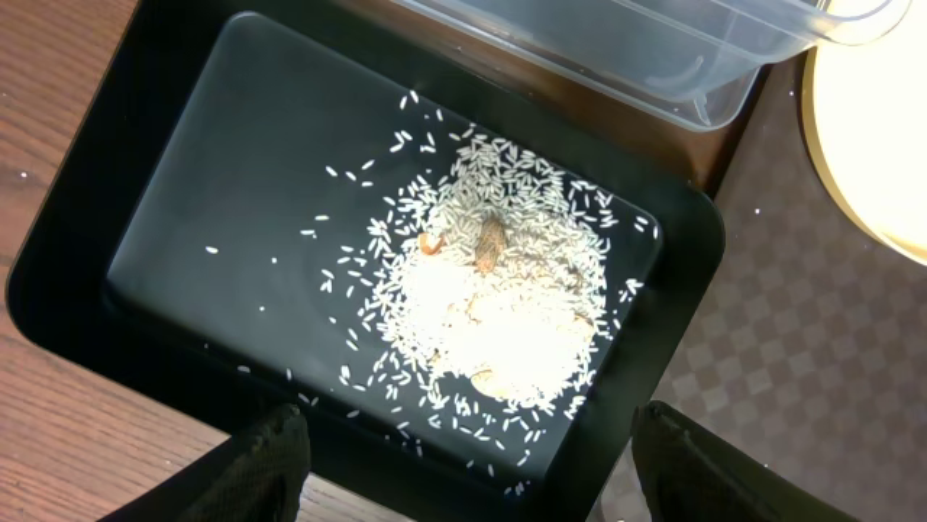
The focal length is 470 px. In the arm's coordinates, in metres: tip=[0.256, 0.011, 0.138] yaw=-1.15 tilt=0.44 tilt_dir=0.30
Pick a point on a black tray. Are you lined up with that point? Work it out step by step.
Black tray: pixel (133, 335)
Going straight down, the gripper lands at: (448, 322)
Offset right in the picture ≈ -0.157 m
Offset up in the picture ≈ -0.009 m
Picture right, in the arm's axes = (cos(yaw), sin(yaw)) = (cos(-1.15), sin(-1.15)) = (0.408, -0.913)
Picture up, in the arm's axes = (-sin(yaw), cos(yaw)) = (0.913, 0.408)
Move = offset right × picture right + offset up × picture up = -0.157 × (0.408, -0.913) + (-0.009) × (0.913, 0.408) = (-0.072, 0.140) m
Goal = tip + move = (0.256, 0.011) + (-0.072, 0.140) = (0.184, 0.151) m
Length of the move = √((-0.072)² + 0.140²) = 0.157 m
Lined up (within 0.02 m)? 0.157 ≥ 0.02, so no
